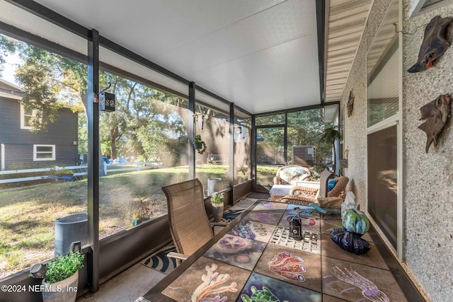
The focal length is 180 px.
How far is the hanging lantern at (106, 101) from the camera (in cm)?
183.1
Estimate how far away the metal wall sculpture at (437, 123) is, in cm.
64.3
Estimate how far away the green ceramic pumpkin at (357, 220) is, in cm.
107.9
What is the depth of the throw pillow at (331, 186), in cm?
322.9
